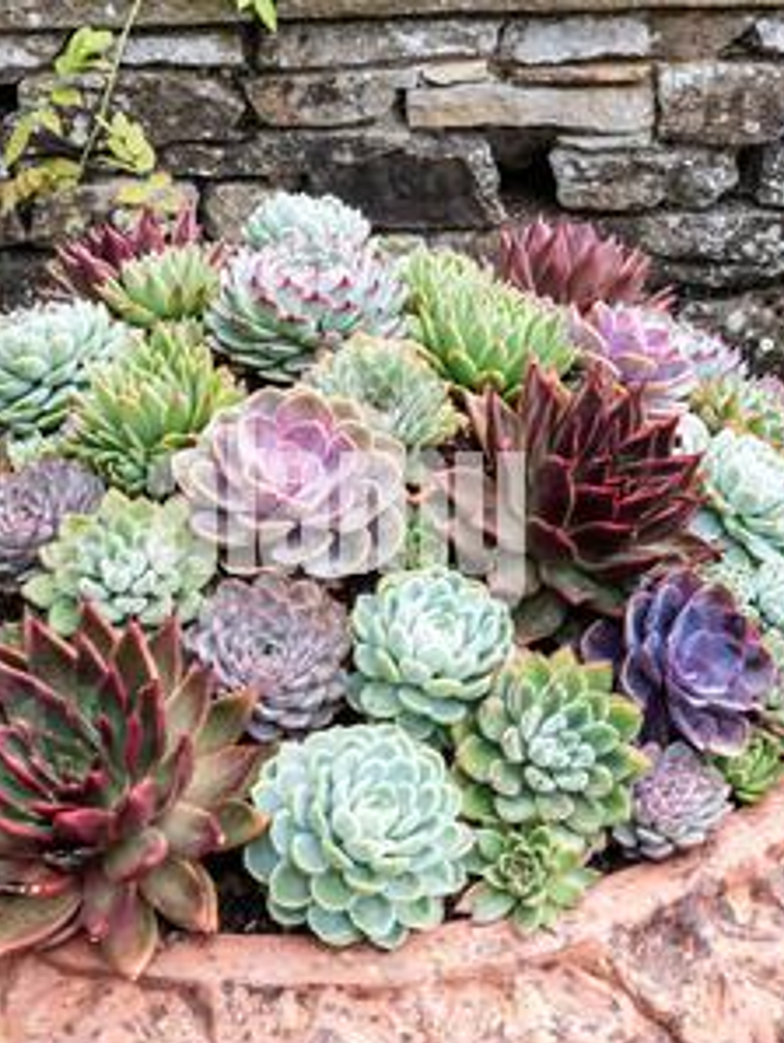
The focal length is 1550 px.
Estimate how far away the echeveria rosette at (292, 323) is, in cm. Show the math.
Opposite edges: (205, 314), (402, 314)
Physical span ≈ 18.1 cm
Span in the image = 402 − 205 = 197 px
Depth = focal length × physical span / span in the image = 1550 × 18.1 / 197 = 142.4 cm
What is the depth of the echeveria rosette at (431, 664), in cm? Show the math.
Opposite edges: (433, 565), (433, 742)
Physical span ≈ 13.2 cm
Span in the image = 742 − 565 = 177 px
Depth = focal length × physical span / span in the image = 1550 × 13.2 / 177 = 115.6 cm
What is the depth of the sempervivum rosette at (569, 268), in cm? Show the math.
Opposite edges: (496, 230), (671, 305)
Physical span ≈ 19.6 cm
Span in the image = √((671 − 496)² + (305 − 230)²) = 190 px
Depth = focal length × physical span / span in the image = 1550 × 19.6 / 190 = 159.9 cm
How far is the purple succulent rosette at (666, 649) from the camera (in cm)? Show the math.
Opposite edges: (628, 597), (750, 738)
Physical span ≈ 14.2 cm
Span in the image = √((750 − 628)² + (738 − 597)²) = 186 px
Depth = focal length × physical span / span in the image = 1550 × 14.2 / 186 = 118.3 cm
